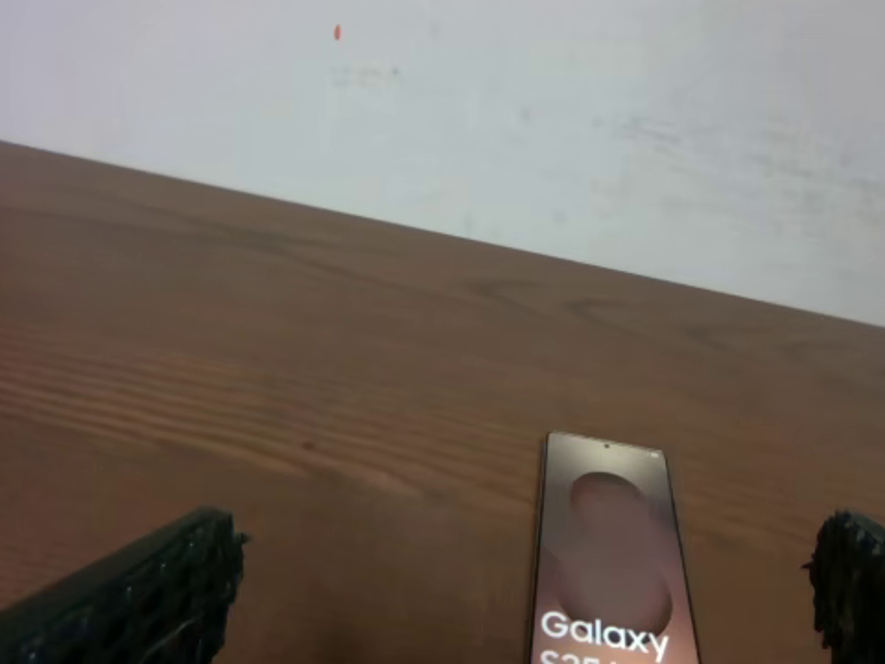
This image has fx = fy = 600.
To line the hand up with the phone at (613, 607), how far left or right, and how far up or down (inches)? Format: JSON Use signs: + is left and down.

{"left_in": -1.4, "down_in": 6.3}

how much further forward from the fingertips to the phone
I need it in inches. Format: JSON

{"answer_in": 4.7}

